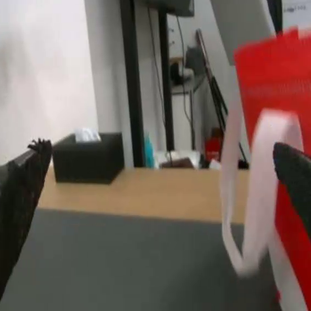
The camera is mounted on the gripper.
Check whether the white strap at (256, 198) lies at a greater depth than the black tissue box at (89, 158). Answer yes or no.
No
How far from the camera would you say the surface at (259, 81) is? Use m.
0.210 meters
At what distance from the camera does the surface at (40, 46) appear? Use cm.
92.0 centimeters
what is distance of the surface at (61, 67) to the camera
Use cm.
91.6 centimeters
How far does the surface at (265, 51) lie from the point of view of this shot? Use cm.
19.9 centimeters
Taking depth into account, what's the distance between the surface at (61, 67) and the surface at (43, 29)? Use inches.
4.5 inches
